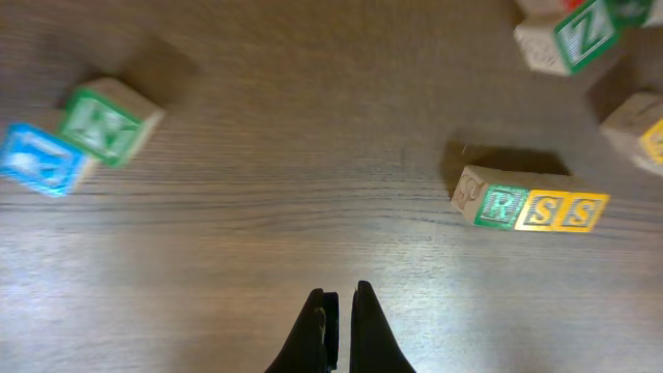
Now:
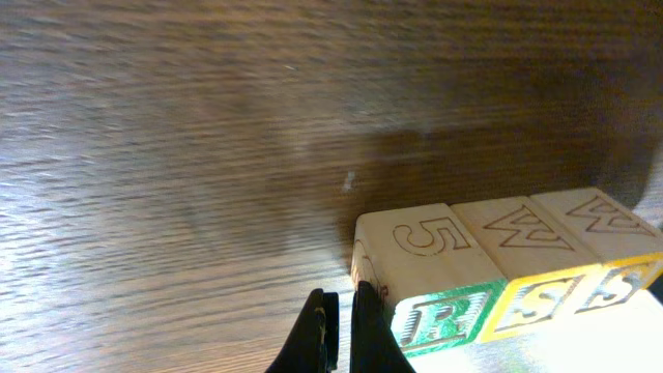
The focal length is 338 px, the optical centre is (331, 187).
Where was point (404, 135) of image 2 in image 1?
[488, 133]
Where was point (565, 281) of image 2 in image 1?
[554, 199]
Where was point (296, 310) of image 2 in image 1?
[424, 218]
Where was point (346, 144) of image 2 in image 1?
[466, 134]
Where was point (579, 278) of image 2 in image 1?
[561, 199]
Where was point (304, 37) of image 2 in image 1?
[462, 93]
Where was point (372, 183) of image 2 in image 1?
[472, 153]
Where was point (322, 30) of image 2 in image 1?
[468, 92]
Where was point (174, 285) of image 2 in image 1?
[383, 188]
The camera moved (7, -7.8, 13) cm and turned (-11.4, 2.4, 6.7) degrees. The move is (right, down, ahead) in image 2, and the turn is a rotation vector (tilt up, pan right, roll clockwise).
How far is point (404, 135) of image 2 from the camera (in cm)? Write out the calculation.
In image 1: (488, 133)
Lens distortion: small
Corrected for the turn = (488, 133) rotated by (11.4, -2.4, -6.7) degrees = (468, 44)
Disparity in y = 44 - 135 = -91 px
Pixels from centre = 44 - 187 = -143 px
Depth = (focal length * move down - pixels from centre * move ahead) / disparity = (338 * (-7.8) - (-143) * 13) / (-91) = (-2636.4 - (-1859)) / (-91) = -777.4 / (-91) = 8.5 cm
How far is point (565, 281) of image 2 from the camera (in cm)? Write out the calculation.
In image 1: (554, 199)
Lens distortion: small
Corrected for the turn = (554, 199) rotated by (11.4, -2.4, -6.7) degrees = (534, 107)
Disparity in y = 107 - 281 = -174 px
Pixels from centre = 107 - 187 = -80 px
Depth = (focal length * move down - pixels from centre * move ahead) / disparity = (338 * (-7.8) - (-80) * 13) / (-174) = (-2636.4 - (-1040)) / (-174) = -1596.4 / (-174) = 9.2 cm
